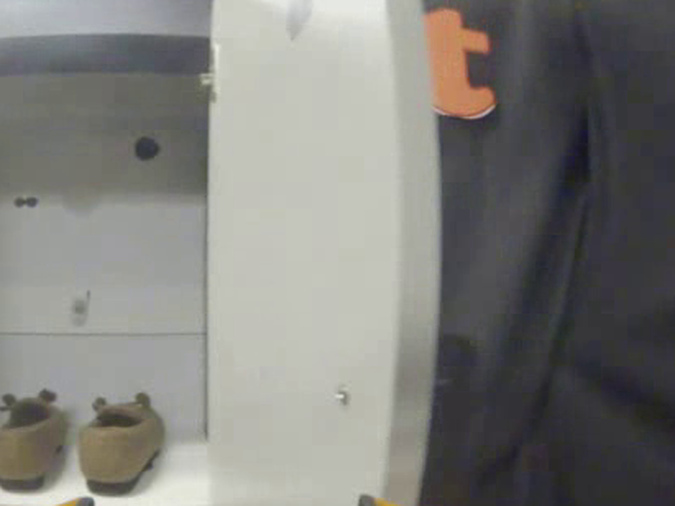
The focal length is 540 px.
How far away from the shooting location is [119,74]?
74.7cm

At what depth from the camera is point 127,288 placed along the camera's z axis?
0.73m

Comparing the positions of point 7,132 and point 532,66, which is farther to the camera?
point 532,66

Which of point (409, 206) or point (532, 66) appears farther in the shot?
point (532, 66)

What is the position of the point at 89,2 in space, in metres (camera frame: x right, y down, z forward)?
(-0.248, -0.316, 0.474)

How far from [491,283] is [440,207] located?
182 millimetres

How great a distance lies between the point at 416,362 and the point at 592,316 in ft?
2.91

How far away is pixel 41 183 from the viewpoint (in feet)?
2.29

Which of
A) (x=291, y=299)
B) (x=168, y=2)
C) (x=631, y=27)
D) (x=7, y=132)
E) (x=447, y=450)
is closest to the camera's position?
(x=291, y=299)

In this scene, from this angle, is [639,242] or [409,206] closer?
[409,206]

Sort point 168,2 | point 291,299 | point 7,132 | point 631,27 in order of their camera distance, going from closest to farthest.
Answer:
1. point 291,299
2. point 168,2
3. point 7,132
4. point 631,27

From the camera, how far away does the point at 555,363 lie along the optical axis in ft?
3.22

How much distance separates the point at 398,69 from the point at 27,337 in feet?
2.37

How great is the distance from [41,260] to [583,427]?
3.270ft

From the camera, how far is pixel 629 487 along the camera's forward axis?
78.0cm

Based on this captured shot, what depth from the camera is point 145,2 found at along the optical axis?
49.7 cm

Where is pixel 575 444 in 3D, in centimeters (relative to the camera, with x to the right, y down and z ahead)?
(48.1, 40.7, 91.9)

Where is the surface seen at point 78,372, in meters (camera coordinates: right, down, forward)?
(-0.374, 0.197, 0.699)

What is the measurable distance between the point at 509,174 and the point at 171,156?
59.0cm

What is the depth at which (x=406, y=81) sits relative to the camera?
0.16 meters

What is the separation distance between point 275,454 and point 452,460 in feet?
2.92

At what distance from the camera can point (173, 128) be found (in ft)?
2.54

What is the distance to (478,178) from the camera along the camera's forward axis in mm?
963
